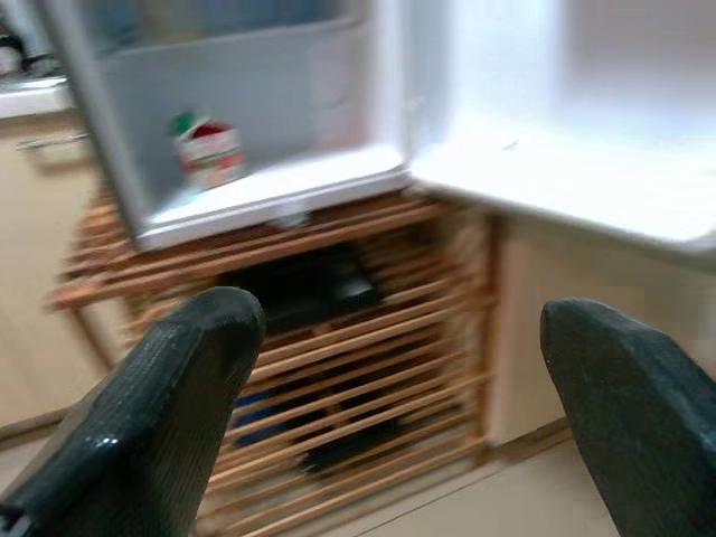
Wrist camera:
The z-distance from the camera to pixel x=220, y=404 is 0.080 m.
From the lens, the carton at pixel x=210, y=150 is about 0.601 m away.
Measured from the camera, pixel x=501, y=345 is 0.798 m away.
The distance of the carton at pixel x=210, y=150 from pixel x=78, y=112 is about 0.163 m.
Of the pair pixel x=599, y=408 and pixel x=303, y=219, the one farther out is pixel x=303, y=219.
Looking at pixel x=78, y=112 and pixel x=427, y=450, what sits nearer the lens is pixel x=78, y=112.
The 3D distance between pixel x=427, y=450 and pixel x=303, y=219 comes to 0.610 m.
